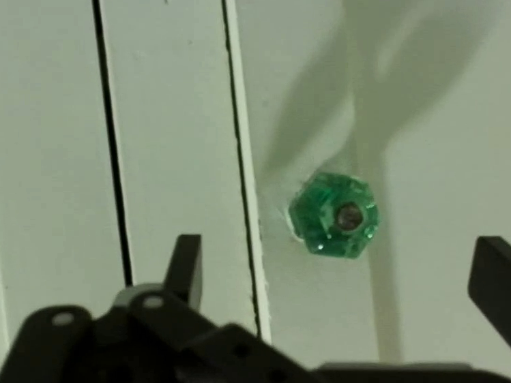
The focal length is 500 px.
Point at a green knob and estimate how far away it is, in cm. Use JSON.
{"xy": [333, 208], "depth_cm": 16.3}
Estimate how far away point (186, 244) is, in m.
0.145
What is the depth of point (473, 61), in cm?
21.5
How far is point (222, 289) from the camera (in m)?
0.190
